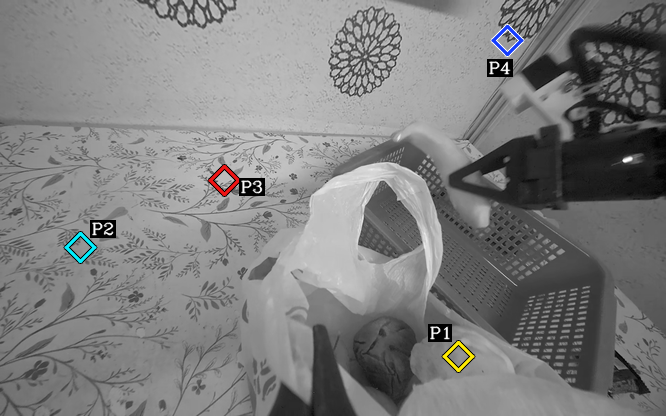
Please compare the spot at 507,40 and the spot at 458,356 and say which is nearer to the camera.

The spot at 458,356

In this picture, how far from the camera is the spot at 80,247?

~302 millimeters

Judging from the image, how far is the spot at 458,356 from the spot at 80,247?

~446 millimeters

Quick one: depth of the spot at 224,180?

~427 millimeters

